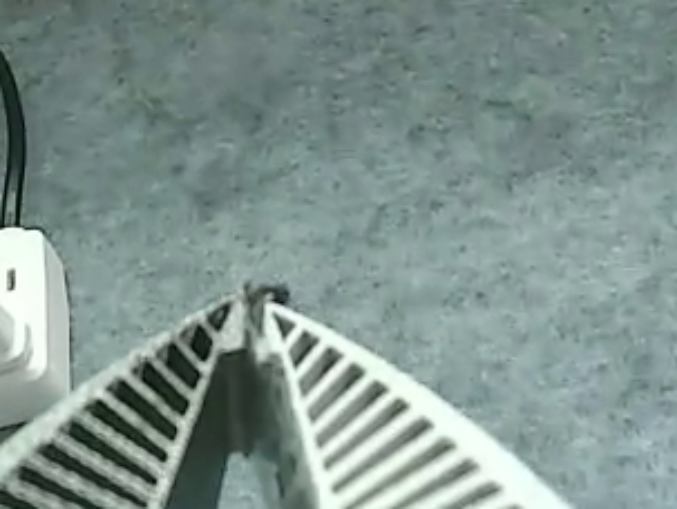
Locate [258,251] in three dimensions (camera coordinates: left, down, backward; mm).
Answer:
(22, -1, -275)

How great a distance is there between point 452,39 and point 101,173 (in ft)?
0.38

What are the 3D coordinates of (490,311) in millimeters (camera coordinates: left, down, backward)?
(-37, 14, -250)

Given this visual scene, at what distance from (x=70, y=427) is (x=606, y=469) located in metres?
0.14

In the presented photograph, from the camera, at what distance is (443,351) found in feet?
0.81

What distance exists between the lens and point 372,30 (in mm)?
320

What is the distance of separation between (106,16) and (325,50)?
0.286 feet

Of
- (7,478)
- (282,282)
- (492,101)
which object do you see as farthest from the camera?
(492,101)

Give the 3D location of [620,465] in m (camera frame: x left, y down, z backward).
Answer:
(-0.059, 0.044, -0.222)

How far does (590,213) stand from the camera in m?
0.26

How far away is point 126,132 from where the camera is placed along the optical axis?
1.027 ft

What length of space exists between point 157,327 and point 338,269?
0.05 m

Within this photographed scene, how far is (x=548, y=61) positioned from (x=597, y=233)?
65 mm

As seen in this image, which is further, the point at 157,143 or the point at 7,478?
the point at 157,143

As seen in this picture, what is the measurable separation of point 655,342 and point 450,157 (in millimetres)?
76

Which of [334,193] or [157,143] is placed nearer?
[334,193]

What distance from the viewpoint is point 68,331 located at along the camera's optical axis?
0.27 m

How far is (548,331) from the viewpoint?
244 mm

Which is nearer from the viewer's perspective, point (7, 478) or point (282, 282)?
point (7, 478)

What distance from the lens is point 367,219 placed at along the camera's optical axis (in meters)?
0.27

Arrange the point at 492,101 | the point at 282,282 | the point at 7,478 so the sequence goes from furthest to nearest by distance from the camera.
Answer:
1. the point at 492,101
2. the point at 282,282
3. the point at 7,478

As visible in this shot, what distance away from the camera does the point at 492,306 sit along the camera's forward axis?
0.823 feet

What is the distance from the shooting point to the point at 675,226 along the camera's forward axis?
0.838 feet
